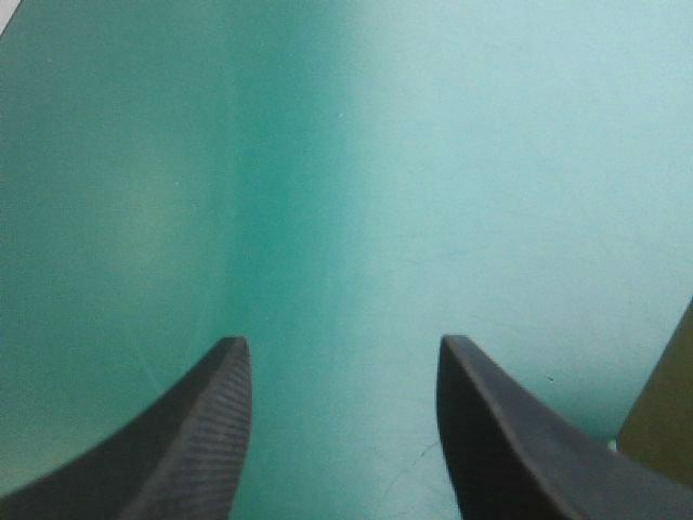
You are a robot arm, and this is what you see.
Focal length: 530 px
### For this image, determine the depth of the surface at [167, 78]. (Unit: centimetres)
Approx. 39.1 cm.

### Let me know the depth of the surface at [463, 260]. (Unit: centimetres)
Approx. 33.4 cm.

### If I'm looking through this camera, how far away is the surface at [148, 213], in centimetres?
Approx. 33.9 cm.

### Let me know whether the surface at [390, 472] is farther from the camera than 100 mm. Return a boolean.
True

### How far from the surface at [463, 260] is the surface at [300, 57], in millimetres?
Approx. 199 mm.

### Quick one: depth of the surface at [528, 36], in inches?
Approx. 17.0 in.

